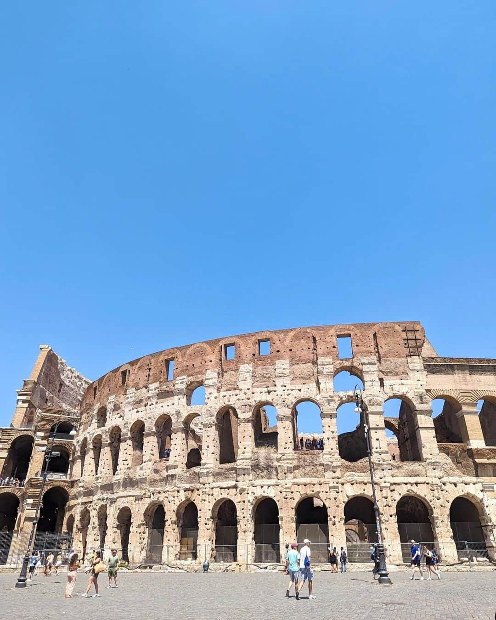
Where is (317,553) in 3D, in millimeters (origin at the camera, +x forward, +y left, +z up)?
(21844, -3444, -12059)

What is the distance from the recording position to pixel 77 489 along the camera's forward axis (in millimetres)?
31031

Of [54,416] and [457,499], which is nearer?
[457,499]

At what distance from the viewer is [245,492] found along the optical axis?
2341 cm

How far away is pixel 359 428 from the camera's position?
27.2 m

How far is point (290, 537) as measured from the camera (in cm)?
2197

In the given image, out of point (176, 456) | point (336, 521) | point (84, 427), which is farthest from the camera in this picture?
point (84, 427)

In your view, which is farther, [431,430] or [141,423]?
[141,423]

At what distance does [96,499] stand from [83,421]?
7584mm

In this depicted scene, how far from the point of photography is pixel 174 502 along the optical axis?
81.7 feet

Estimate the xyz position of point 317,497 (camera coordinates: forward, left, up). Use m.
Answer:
(22.55, -3.53, -9.56)

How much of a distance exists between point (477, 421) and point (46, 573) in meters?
23.6

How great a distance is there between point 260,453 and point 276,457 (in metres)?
0.93

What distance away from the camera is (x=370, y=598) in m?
11.3

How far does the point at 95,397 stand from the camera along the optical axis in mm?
34219

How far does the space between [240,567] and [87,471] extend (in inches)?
563

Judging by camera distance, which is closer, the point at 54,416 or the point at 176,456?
the point at 176,456

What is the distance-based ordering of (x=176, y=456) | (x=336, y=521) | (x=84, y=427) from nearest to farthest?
(x=336, y=521), (x=176, y=456), (x=84, y=427)

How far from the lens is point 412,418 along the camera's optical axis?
24.6m

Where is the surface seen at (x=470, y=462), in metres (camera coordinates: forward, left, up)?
(22.34, -11.29, -7.73)

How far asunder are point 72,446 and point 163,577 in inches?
717

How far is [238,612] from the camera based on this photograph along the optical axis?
9.21 m

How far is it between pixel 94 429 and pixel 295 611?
25.8 metres
